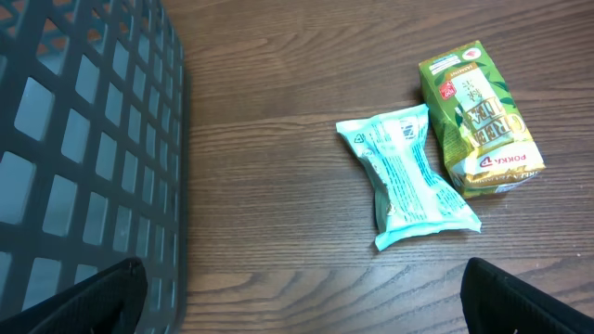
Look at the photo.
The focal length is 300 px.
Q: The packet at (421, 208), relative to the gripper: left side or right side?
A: The packet at (421, 208) lies to the gripper's right.
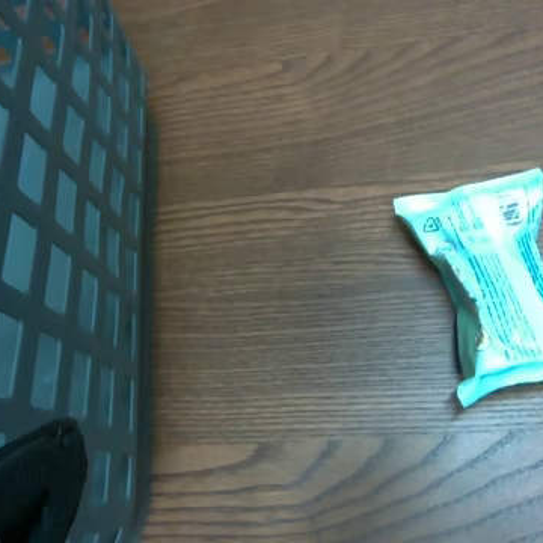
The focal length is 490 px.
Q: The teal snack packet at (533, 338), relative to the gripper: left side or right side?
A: The teal snack packet at (533, 338) lies to the gripper's right.
